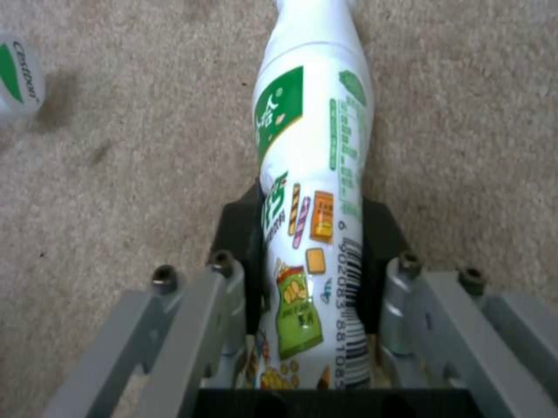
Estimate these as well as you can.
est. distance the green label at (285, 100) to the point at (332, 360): 67 mm
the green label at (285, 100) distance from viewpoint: 103 mm
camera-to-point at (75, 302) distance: 138 mm
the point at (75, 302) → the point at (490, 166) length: 198 mm
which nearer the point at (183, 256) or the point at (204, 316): the point at (204, 316)
